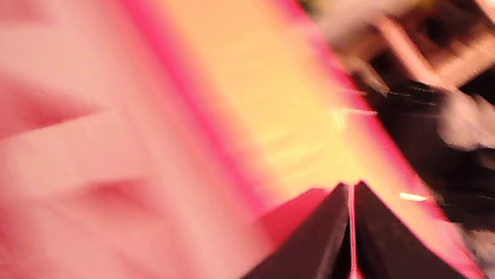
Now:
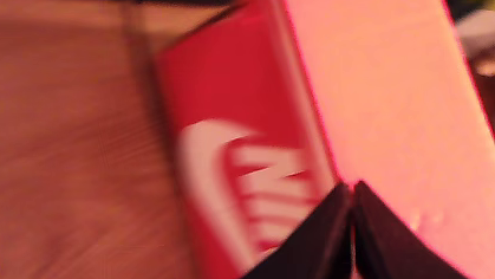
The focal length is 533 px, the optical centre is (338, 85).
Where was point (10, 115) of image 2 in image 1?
out of view
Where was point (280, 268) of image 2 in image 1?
on the gripper
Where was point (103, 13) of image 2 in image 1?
out of view
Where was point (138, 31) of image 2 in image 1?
out of view
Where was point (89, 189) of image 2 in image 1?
out of view
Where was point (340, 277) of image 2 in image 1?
on the gripper
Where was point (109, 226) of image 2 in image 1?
out of view
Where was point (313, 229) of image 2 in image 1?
on the gripper
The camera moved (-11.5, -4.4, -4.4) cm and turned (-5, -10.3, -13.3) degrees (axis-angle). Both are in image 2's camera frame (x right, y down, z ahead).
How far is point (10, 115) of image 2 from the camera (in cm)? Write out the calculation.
Same point in image 1: out of view, so can't triangulate
Depth ≈ 32.5 cm
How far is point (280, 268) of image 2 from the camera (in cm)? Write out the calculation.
Same point in image 1: it moves with the camera, so can't triangulate
Depth ≈ 9.0 cm
